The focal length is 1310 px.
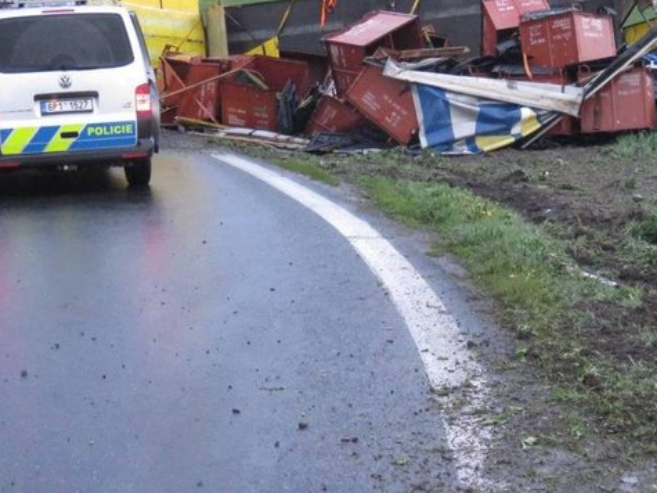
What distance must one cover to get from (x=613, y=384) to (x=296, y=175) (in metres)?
9.17

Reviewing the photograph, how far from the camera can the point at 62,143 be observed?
12895mm

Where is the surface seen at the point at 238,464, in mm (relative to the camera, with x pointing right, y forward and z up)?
(-355, 5211, -858)

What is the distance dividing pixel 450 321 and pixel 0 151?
22.5ft

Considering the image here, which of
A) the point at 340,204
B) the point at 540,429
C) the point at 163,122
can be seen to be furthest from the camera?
the point at 163,122

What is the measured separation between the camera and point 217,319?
7.71 metres

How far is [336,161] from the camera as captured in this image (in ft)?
52.9

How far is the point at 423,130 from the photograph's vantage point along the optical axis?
16.7 m

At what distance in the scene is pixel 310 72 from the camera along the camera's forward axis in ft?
63.9

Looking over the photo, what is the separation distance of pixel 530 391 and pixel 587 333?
0.98m

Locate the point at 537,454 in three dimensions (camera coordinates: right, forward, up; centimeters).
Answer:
(81, 513, -81)

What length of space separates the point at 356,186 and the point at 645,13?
10495 millimetres

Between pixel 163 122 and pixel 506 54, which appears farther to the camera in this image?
pixel 163 122

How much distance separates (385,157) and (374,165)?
0.82 metres

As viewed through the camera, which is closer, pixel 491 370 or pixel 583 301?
pixel 491 370

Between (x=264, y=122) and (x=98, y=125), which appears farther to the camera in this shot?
(x=264, y=122)

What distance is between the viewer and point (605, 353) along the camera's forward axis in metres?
6.39

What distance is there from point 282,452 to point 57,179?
33.0 ft

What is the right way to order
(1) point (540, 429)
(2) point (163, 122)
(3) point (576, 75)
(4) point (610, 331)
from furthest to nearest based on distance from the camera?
(2) point (163, 122)
(3) point (576, 75)
(4) point (610, 331)
(1) point (540, 429)

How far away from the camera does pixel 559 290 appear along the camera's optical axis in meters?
7.71

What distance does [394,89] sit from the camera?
1699 centimetres

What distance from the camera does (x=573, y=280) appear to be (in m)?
8.00

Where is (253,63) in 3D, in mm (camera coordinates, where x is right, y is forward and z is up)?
(-1154, 20165, 2832)
